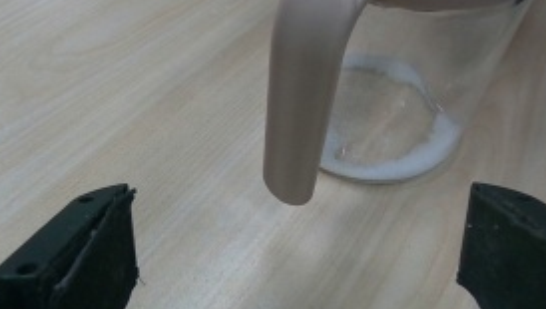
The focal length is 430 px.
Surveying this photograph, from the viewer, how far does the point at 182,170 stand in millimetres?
179

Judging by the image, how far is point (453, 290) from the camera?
0.149m

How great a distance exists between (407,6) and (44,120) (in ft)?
0.529

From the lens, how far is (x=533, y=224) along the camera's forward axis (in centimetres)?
7.5

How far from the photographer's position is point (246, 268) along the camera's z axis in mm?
152

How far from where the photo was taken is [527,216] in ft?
0.254

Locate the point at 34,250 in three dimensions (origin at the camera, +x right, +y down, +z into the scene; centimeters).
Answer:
(-3.8, 1.5, 6.8)

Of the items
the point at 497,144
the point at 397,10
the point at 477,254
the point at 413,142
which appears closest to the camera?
the point at 477,254

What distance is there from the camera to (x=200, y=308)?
0.142 metres

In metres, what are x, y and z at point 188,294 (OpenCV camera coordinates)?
(-0.029, 0.048, 0.145)

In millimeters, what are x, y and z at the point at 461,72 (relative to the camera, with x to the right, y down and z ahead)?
(60, -26, 141)

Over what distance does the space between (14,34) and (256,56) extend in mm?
132

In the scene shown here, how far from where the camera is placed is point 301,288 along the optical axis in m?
0.148

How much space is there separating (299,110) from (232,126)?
0.085 m

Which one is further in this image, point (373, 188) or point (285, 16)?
point (373, 188)

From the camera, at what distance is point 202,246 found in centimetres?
15.7

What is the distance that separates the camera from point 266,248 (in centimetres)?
15.7

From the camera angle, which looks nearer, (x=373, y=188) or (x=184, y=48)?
(x=373, y=188)

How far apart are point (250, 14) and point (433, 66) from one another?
14.2 cm

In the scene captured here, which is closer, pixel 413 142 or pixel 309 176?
pixel 309 176

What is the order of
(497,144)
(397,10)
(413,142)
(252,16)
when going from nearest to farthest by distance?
(397,10)
(413,142)
(497,144)
(252,16)

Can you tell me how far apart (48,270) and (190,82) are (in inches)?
6.26

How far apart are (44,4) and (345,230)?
0.219 m
